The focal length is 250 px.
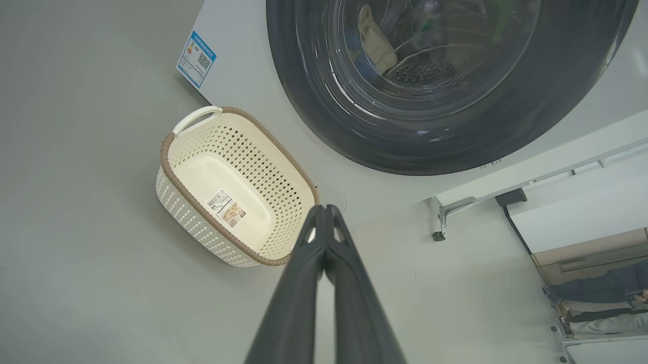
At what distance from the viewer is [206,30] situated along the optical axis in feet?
1.509

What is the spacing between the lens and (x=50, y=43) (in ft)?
1.509
